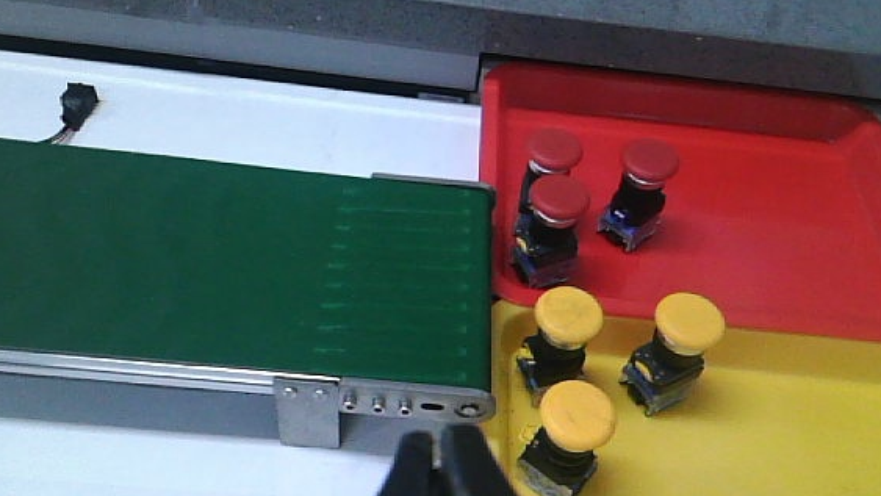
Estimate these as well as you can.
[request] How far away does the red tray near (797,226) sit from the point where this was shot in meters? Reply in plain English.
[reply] The depth of the red tray near (797,226) is 0.588 m.
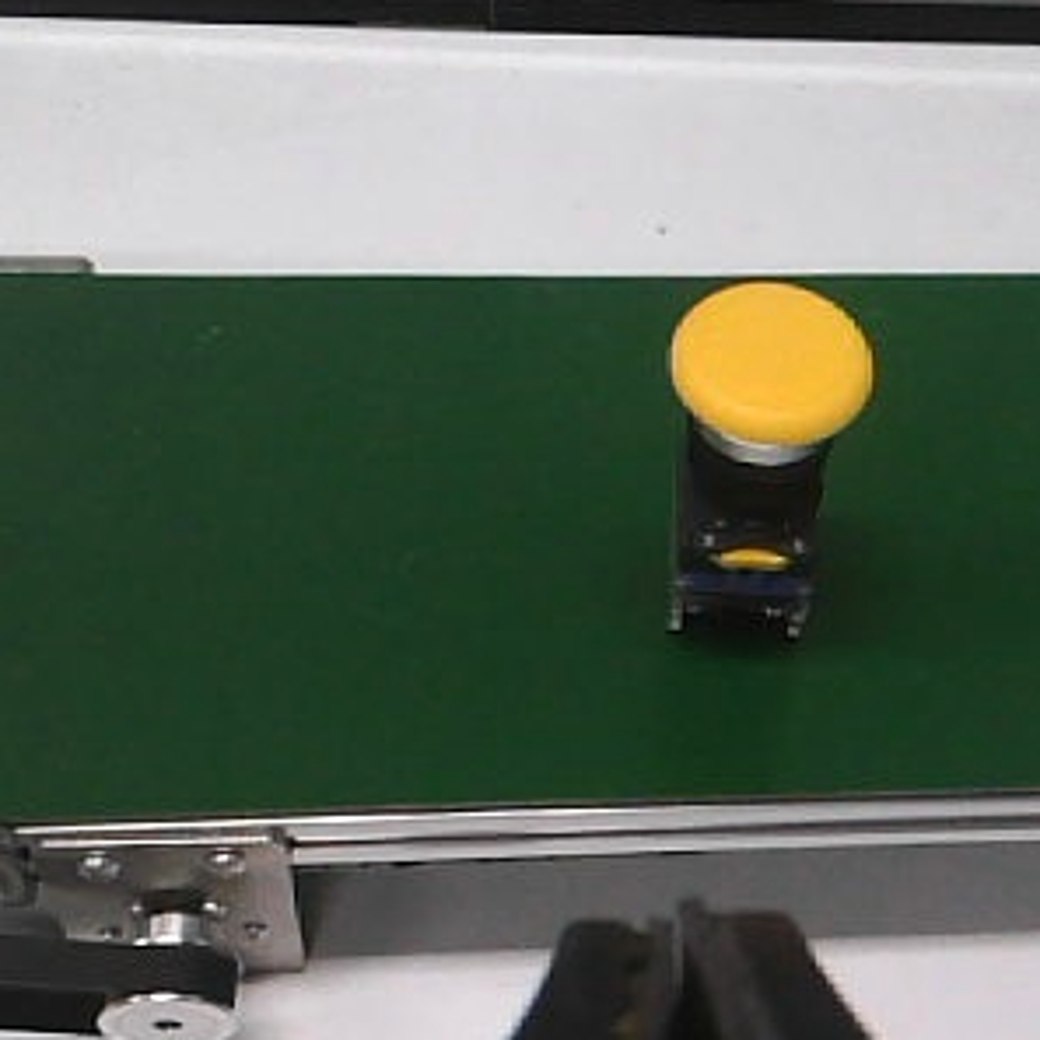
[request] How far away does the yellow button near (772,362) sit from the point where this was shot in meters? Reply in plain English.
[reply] The depth of the yellow button near (772,362) is 0.308 m.
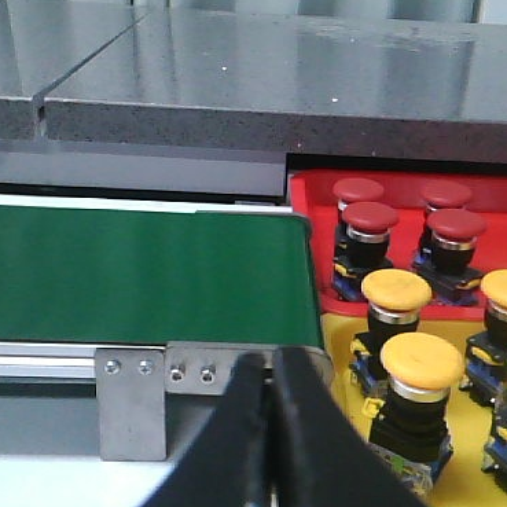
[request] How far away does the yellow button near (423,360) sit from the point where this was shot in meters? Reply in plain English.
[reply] The depth of the yellow button near (423,360) is 0.312 m.
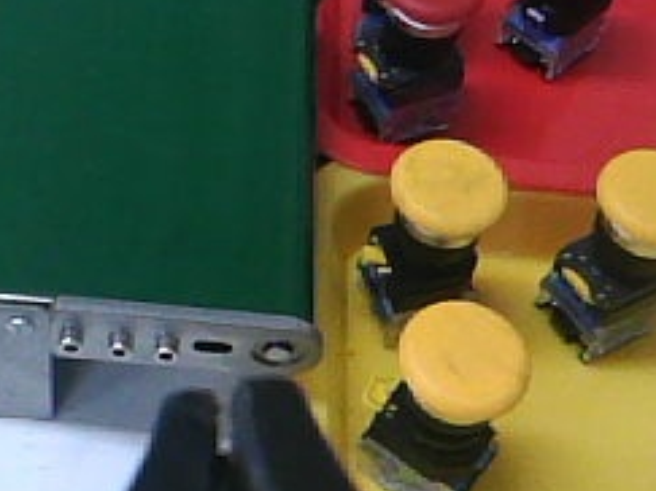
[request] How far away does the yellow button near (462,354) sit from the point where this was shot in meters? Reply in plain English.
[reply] The depth of the yellow button near (462,354) is 0.382 m.
